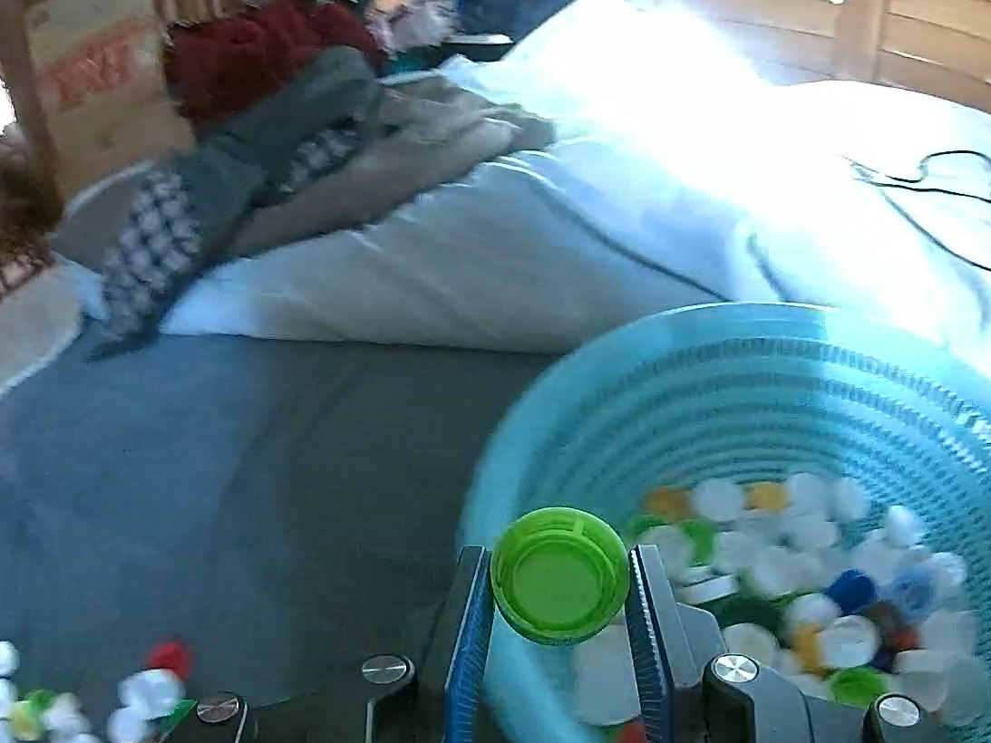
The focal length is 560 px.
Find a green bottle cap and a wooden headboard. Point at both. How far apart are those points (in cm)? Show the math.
Green bottle cap: pixel (558, 565), depth ≈ 10.7 cm
Wooden headboard: pixel (931, 17), depth ≈ 70.6 cm
Gap across the image ≈ 116.3 cm
Depth gap = 70.6 − 10.7 = 59.9 cm
Distance = √(gap across the image² + depth gap²) = √(116.3² + 59.9²) = 130.8 cm
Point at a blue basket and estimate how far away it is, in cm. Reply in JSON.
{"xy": [744, 390], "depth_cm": 36.9}
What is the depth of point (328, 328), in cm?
53.8
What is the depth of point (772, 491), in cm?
36.2
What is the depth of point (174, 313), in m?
0.58
